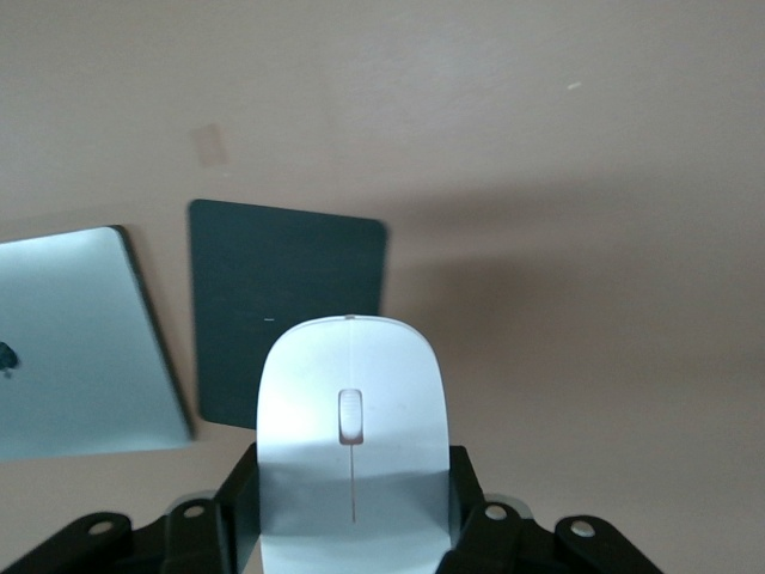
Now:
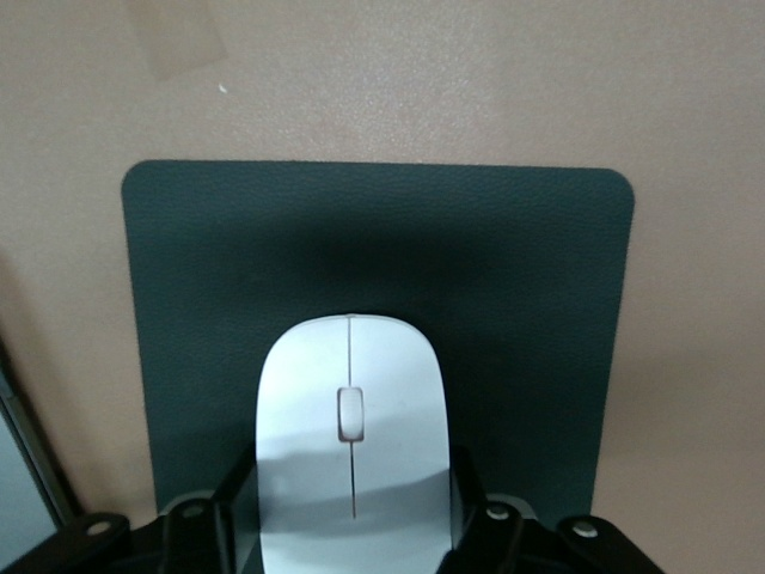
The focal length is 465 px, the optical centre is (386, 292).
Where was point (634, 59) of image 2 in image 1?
[386, 176]
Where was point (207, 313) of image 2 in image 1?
[217, 261]
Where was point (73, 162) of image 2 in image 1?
[169, 196]
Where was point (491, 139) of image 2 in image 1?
[330, 203]
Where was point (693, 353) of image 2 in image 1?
[418, 300]
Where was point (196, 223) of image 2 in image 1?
[214, 224]
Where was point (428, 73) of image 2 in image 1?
[305, 175]
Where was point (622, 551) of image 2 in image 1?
on the gripper
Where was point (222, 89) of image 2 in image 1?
[226, 174]
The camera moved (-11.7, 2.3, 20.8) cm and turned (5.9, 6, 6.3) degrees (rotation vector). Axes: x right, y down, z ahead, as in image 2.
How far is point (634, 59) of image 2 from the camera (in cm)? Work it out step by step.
Same point in image 1: (386, 176)
Lens distortion: small
Corrected for the turn = (386, 176) rotated by (-5.9, -6, -6.3) degrees = (328, 228)
Shift in x = 328 − 634 = -306 px
Pixels from centre = 328 − 386 = -58 px
Depth = (focal length × move right − pixels from centre × move ahead) / shift = (465 × (-11.7) − (-58) × 20.8) / (-306) = (-5440.5 − (-1206.4)) / (-306) = -4234.1 / (-306) = 13.8 cm
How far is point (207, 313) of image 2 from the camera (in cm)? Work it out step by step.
Same point in image 1: (217, 261)
Lens distortion: small
Corrected for the turn = (217, 261) rotated by (-5.9, -6, -6.3) degrees = (160, 331)
Shift in x = 160 − 207 = -47 px
Pixels from centre = 160 − 386 = -226 px
Depth = (focal length × move right − pixels from centre × move ahead) / shift = (465 × (-11.7) − (-226) × 20.8) / (-47) = (-5440.5 − (-4700.8)) / (-47) = -739.7 / (-47) = 15.7 cm
